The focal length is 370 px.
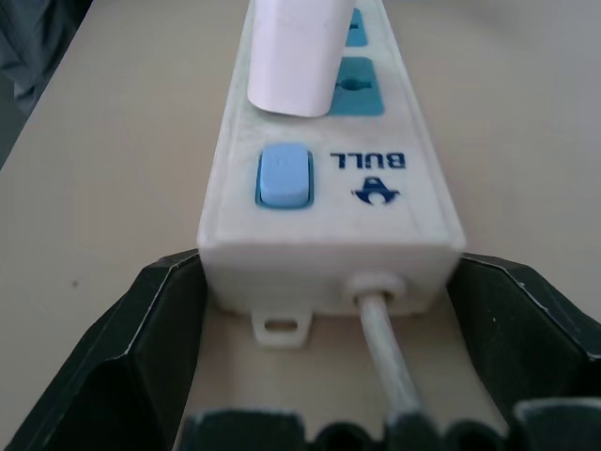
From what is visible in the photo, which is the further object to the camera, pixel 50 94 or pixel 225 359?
pixel 50 94

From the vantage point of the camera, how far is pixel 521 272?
7.3 cm

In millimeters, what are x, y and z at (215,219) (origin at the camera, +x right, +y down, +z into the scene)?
(-17, -1, 79)

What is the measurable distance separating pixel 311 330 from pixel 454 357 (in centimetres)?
3.6

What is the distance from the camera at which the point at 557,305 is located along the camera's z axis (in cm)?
6.4

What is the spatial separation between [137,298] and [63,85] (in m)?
0.162

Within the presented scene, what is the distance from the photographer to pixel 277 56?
92 mm

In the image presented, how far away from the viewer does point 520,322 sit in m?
0.068

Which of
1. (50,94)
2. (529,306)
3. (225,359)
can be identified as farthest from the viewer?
(50,94)

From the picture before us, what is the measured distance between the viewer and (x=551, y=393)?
6.1 centimetres

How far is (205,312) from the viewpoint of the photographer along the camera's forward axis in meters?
0.099

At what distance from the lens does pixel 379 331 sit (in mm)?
75

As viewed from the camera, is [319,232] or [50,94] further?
[50,94]

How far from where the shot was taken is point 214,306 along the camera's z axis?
10.1 centimetres

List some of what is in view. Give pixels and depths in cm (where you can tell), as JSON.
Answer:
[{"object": "blue switch", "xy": [282, 176], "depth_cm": 8.3}, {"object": "cord", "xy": [390, 348]}]

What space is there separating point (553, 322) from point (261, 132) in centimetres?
7.4

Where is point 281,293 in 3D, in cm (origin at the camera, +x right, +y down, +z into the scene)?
(-0.3, 1.6, 8.5)

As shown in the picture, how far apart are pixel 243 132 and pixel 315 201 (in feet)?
0.101
